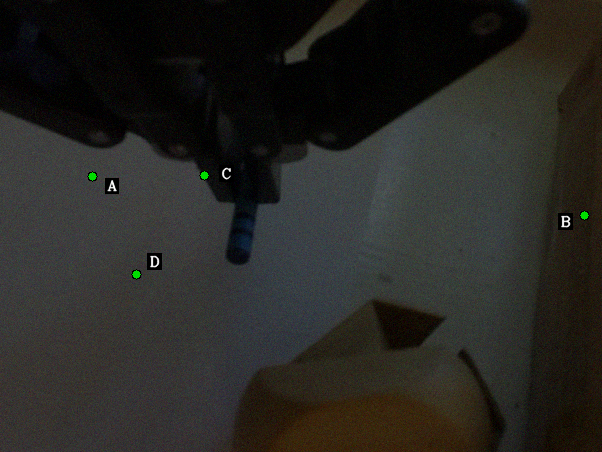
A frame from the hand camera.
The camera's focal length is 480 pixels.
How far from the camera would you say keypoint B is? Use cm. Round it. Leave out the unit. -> 16
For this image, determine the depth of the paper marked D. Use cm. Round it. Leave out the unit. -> 18
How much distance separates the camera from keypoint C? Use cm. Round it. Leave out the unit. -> 15
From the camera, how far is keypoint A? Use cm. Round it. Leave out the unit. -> 20
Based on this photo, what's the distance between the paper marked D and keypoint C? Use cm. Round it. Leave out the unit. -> 5
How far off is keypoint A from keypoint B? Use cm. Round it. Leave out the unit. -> 19
